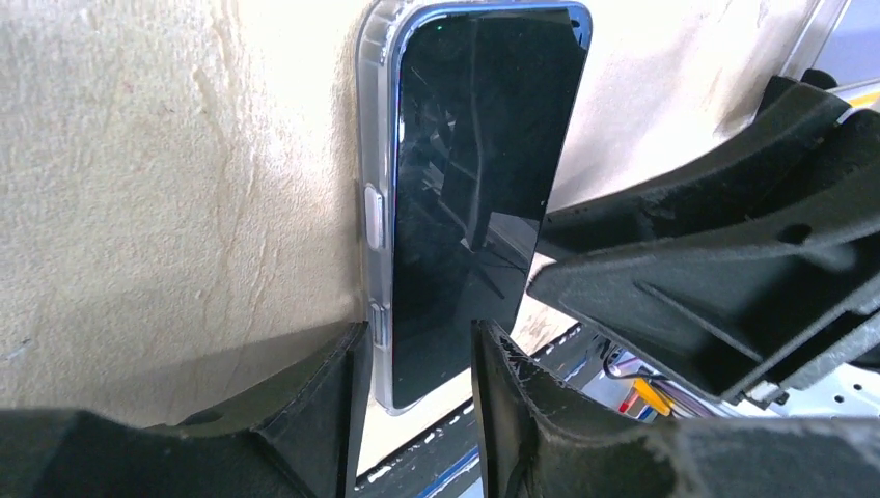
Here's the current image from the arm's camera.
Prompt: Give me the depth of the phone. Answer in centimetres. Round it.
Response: It's about 11 centimetres away.

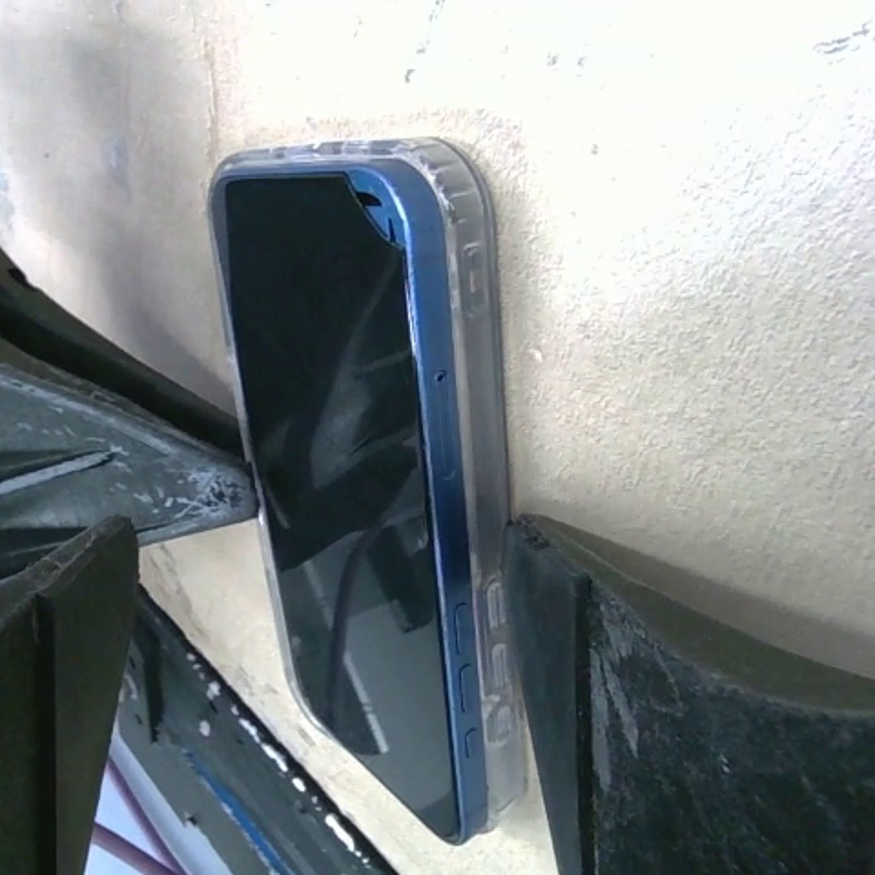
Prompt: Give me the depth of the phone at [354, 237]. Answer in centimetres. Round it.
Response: It's about 14 centimetres away.

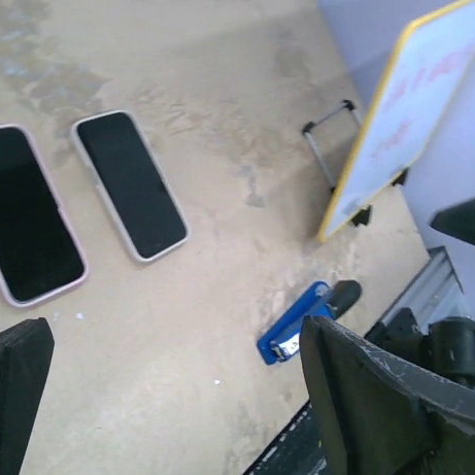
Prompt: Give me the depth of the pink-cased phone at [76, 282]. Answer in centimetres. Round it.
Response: It's about 38 centimetres away.

